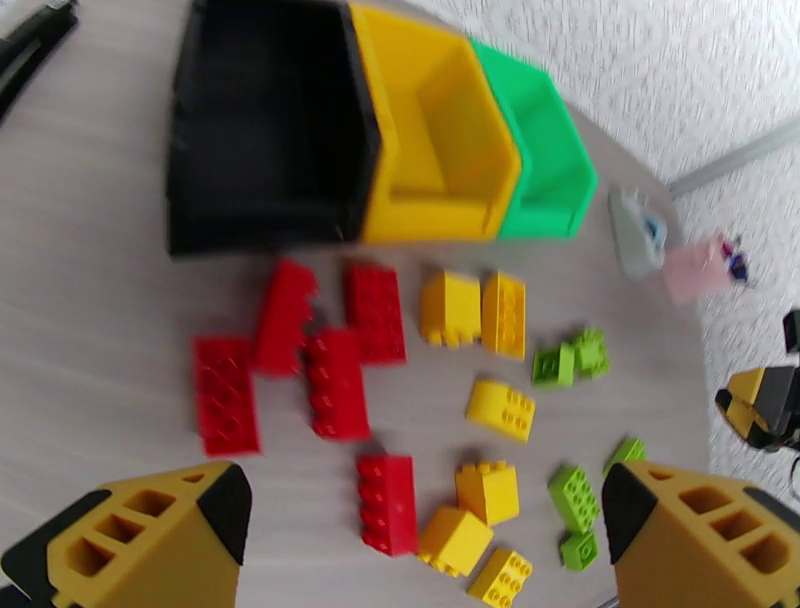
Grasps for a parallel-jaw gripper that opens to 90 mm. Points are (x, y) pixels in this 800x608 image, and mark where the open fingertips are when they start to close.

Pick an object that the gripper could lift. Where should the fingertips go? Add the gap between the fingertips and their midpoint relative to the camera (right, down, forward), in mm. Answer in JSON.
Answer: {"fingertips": [[358, 557], [399, 446]], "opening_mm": 81, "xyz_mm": [-22, 130, 241]}

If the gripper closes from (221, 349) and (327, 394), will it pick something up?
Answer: No

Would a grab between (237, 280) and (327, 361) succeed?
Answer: No

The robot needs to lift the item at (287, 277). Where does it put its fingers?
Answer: [[184, 322], [299, 389]]

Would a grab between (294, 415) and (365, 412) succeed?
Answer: Yes

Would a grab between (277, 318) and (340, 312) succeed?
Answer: No

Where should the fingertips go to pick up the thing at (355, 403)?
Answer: [[328, 324], [336, 451]]

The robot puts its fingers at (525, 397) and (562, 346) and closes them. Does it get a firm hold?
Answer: No

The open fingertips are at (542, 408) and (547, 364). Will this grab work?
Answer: No

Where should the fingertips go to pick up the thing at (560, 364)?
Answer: [[543, 411], [544, 330]]

